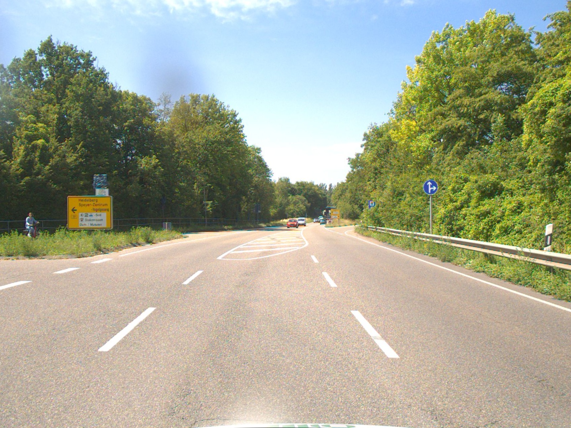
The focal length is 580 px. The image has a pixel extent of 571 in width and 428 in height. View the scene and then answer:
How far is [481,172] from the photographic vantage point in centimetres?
2610

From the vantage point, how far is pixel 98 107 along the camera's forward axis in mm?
49657

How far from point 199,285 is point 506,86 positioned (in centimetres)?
2594

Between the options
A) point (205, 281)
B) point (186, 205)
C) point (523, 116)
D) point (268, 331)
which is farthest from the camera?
point (186, 205)

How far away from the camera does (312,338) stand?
23.1 feet

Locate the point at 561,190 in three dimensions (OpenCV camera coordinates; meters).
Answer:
(7.31, -0.58, 15.37)

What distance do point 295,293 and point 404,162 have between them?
32905 mm

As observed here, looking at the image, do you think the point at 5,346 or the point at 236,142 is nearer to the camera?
the point at 5,346

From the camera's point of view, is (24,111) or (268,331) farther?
(24,111)

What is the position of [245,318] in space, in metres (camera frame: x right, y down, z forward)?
(-0.58, 1.43, 8.25)

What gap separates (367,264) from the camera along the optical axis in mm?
17206

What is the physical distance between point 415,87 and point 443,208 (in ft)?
33.3

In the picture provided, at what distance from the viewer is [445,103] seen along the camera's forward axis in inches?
1362

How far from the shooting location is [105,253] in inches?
810

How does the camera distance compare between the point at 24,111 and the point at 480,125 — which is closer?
the point at 480,125

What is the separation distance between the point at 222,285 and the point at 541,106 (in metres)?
11.9

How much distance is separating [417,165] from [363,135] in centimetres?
2618

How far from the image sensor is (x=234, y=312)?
8.84 metres

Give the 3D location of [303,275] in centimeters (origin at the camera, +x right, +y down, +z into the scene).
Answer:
(43, 142, 1411)

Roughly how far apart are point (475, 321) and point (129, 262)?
1161 centimetres

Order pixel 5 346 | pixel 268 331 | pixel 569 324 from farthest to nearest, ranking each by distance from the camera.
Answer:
pixel 569 324
pixel 268 331
pixel 5 346

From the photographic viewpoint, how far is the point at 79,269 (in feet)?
49.8

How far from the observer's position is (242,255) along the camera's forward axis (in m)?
20.4
